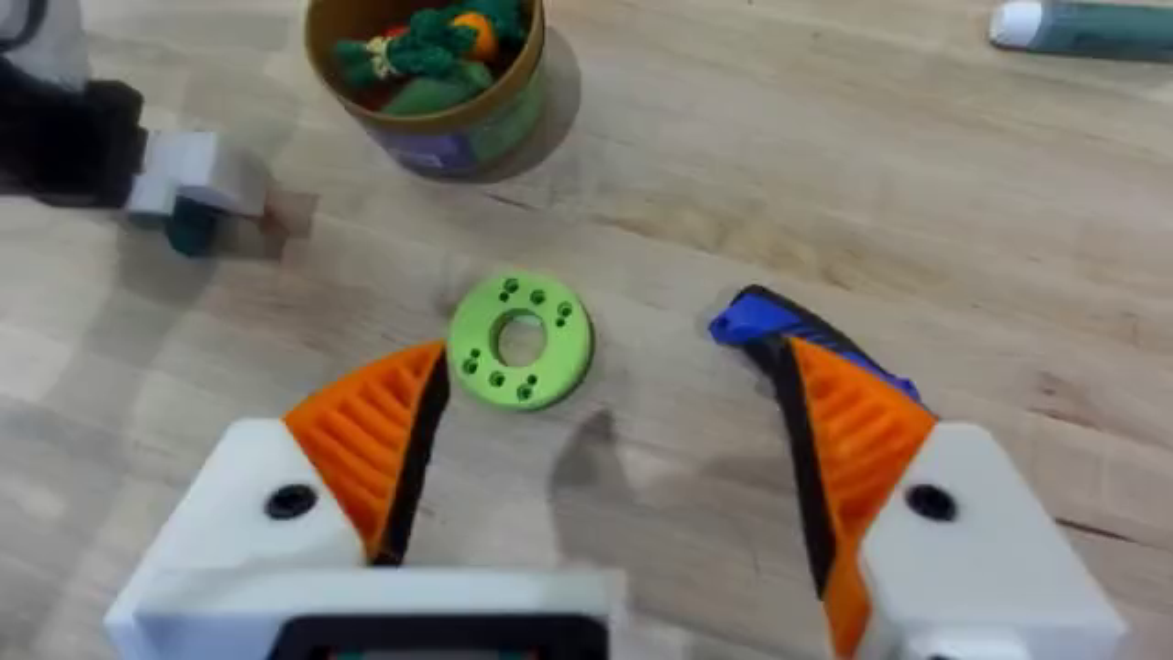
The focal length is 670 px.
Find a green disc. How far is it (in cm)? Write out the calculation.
Position in the image: (515, 294)
Edge pixels: (451, 324), (588, 358)
Size in the image = √((588 − 451)² + (358 − 324)²) = 141 px
Real size ≈ 9.0 cm
Distance = focal length × real size / size in the image = 670 × 9.0 / 141 = 42.8 cm
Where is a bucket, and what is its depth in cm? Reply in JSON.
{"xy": [453, 140], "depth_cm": 40.1}
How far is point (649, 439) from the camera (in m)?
0.42
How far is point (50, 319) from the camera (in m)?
0.47
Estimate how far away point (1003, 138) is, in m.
0.45
